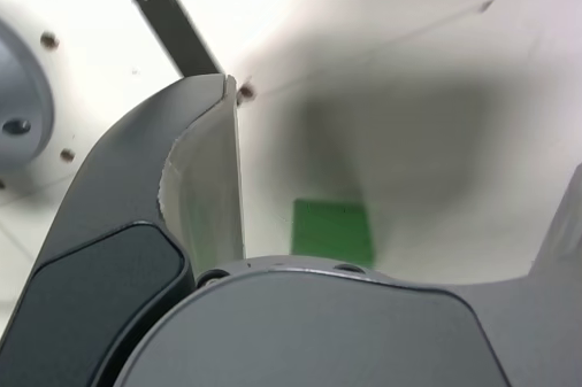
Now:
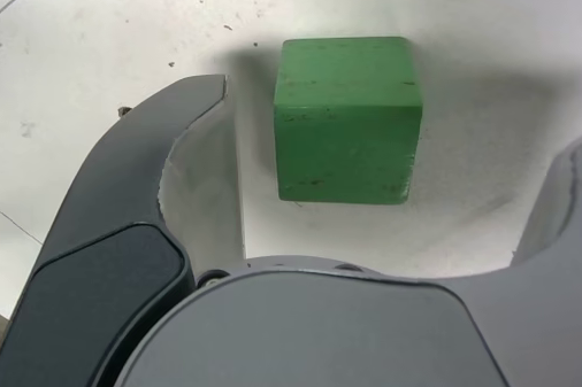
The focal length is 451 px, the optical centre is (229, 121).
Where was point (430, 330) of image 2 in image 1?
on the gripper
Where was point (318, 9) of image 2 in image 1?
[318, 184]
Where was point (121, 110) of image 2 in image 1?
hidden
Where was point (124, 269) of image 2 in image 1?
on the gripper
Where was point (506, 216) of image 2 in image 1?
hidden
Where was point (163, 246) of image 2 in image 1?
on the gripper
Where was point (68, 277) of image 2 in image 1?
on the gripper
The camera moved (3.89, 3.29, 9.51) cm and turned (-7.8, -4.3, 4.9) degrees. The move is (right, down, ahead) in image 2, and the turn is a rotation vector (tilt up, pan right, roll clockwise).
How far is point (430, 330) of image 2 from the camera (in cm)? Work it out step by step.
Match in image 1: it moves with the camera, so can't triangulate
Estimated depth ≈ 5.2 cm
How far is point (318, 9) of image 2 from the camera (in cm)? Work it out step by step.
Match in image 1: (318, 184)
Lens distortion: small
Corrected for the turn = (318, 184) rotated by (7.8, 4.3, -4.9) degrees = (355, 113)
Shift in y = 113 - 9 = 104 px
Pixels from centre = 113 - 121 = -8 px
Depth = (focal length × move down - pixels from centre × move ahead) / shift = (451 × 3.29 - (-8) × 9.51) / 104 = (1483.79 - (-76.08)) / 104 = 1559.87 / 104 = 15.0 cm
